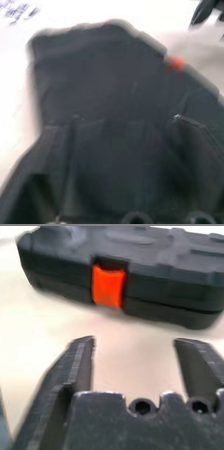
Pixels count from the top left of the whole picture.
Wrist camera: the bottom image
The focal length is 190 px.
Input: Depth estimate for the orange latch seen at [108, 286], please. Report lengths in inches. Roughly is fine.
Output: 7
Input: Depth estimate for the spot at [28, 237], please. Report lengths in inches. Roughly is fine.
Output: 8
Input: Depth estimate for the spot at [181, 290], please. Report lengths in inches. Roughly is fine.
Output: 7
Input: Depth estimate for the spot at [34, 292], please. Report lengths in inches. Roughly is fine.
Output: 9
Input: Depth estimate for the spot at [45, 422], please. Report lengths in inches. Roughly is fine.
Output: 2
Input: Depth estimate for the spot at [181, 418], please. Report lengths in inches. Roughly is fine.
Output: 2
